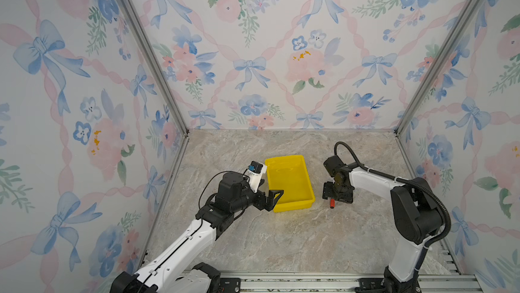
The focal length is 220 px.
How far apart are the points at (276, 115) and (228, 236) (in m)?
0.639
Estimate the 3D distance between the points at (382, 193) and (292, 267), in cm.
43.4
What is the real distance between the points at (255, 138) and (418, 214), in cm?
84.8
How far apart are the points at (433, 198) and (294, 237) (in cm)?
53.1
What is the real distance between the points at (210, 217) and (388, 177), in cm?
47.6
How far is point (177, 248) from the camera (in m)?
0.484
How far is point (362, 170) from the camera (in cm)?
67.7
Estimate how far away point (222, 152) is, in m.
1.134
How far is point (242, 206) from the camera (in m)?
0.666
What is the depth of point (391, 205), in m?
0.541
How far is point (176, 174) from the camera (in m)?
1.053
